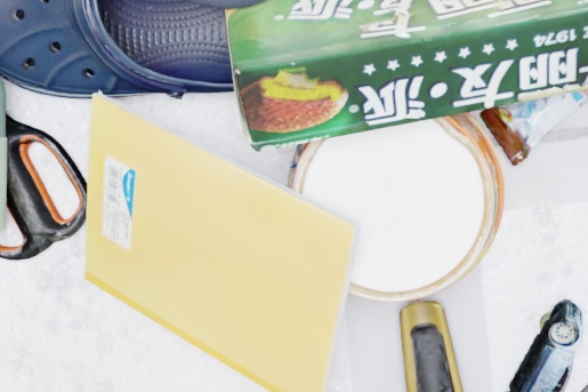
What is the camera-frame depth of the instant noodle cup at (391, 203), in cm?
67.0
